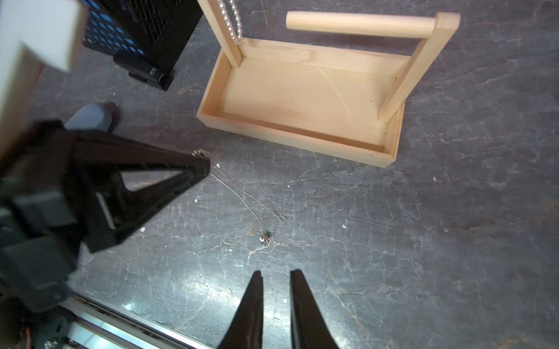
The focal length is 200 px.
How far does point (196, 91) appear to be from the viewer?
0.378m

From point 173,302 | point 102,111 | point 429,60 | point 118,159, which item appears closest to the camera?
point 118,159

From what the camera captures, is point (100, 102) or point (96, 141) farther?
point (100, 102)

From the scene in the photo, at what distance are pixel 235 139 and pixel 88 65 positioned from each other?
16.11 inches

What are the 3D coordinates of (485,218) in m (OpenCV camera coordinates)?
(0.271, 0.057, 0.253)

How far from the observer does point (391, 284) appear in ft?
0.831

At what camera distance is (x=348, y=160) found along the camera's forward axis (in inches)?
11.79

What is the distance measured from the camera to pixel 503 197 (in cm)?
25.5

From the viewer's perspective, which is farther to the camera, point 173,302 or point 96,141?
point 173,302

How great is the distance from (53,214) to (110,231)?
0.147 feet

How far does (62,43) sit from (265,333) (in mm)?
323

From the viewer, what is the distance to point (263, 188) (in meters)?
0.311

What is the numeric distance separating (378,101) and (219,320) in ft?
1.270

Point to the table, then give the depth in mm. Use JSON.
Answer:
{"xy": [454, 211], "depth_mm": 261}

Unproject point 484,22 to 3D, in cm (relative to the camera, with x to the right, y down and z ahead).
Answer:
(33.4, -22.1, 31.3)

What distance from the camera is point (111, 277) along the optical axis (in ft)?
1.045

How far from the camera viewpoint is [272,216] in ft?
0.980

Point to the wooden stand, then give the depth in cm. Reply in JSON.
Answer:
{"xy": [302, 100], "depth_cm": 33.3}

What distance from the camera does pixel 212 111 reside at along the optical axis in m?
0.346
